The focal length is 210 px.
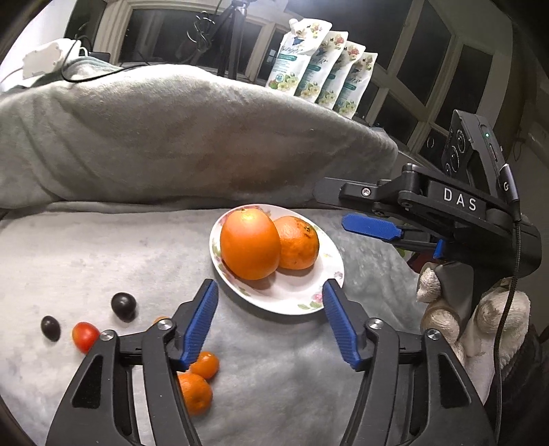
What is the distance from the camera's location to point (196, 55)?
10.38 inches

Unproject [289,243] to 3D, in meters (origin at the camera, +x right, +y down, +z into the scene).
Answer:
(0.023, 0.018, 0.249)

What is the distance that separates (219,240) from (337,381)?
0.214 m

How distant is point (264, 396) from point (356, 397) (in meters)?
0.106

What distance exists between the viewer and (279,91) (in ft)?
0.879

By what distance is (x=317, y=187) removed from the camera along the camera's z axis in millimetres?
139

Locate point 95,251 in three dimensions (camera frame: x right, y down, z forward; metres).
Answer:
(-0.220, 0.029, 0.197)

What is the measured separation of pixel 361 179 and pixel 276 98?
272mm

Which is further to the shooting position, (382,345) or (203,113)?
(203,113)

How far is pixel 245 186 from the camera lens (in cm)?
32.9

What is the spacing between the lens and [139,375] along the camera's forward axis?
127mm

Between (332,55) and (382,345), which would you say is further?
(332,55)

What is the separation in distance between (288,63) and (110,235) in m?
0.484

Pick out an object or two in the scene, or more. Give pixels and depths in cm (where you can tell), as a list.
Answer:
- cherry tomato [85,336]
- floral plate [329,274]
- grey blanket [103,250]: 20.2 cm

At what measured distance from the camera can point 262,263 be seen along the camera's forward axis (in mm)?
220

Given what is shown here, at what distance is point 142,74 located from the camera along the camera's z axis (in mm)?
169

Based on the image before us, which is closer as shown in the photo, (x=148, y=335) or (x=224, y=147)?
(x=148, y=335)

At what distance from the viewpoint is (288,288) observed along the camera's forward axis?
25.9cm
